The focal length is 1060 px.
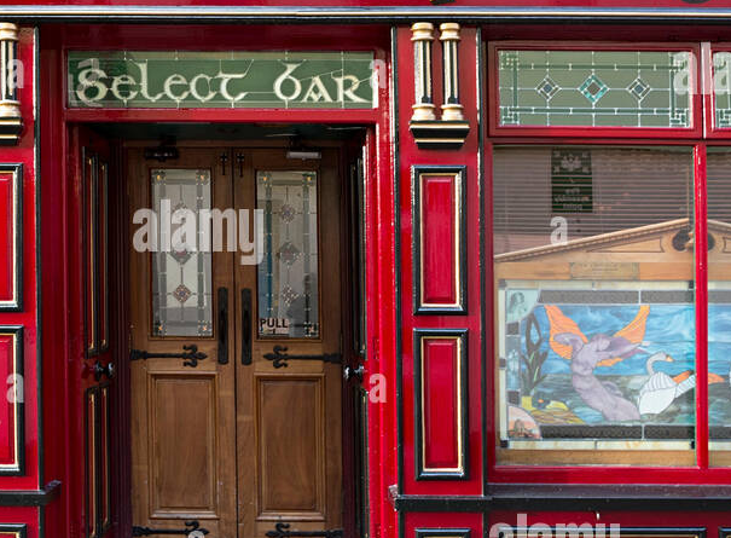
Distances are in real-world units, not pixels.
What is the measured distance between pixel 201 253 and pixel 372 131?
63.3 inches

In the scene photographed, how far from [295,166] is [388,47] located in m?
1.42

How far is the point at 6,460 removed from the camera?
5449 millimetres

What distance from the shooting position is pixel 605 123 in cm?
608

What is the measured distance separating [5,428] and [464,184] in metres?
2.80

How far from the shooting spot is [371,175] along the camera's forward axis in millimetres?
6187

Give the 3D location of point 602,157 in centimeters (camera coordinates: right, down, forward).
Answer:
(129, -62, 617)

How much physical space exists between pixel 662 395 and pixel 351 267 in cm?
203

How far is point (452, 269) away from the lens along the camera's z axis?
5854 mm

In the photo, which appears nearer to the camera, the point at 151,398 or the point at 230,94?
the point at 230,94

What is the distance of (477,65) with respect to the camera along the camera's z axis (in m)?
5.86

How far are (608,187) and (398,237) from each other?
124 centimetres

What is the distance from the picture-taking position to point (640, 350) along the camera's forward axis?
622cm

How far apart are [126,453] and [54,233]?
5.89 ft

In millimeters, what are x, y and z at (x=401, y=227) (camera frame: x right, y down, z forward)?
(184, -221, 5834)

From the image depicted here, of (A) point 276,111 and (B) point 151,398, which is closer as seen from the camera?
(A) point 276,111

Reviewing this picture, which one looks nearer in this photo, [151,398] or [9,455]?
[9,455]

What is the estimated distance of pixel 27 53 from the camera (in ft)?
17.9

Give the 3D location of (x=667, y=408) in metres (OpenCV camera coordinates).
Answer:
(1.66, 0.78, 6.23)

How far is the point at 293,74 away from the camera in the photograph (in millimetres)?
5882

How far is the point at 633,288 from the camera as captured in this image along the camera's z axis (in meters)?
6.22
